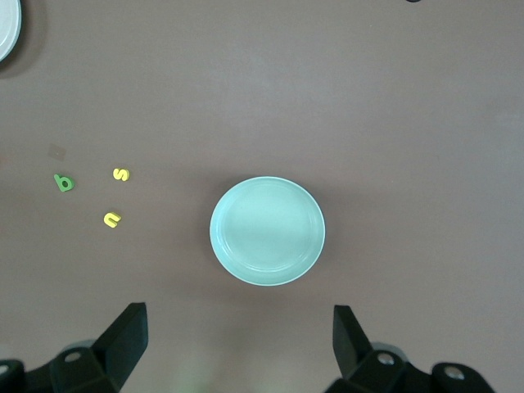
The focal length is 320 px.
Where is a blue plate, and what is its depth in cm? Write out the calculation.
Location: (268, 228)
Endpoints: (210, 231), (324, 231)
Apparent size = 324 - 210 = 114 px
Real size ≈ 19.8 cm
Depth = focal length × real size / apparent size = 320 × 19.8 / 114 = 55.6 cm
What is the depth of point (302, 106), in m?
0.524
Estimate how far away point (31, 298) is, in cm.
61.1
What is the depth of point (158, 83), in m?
0.519
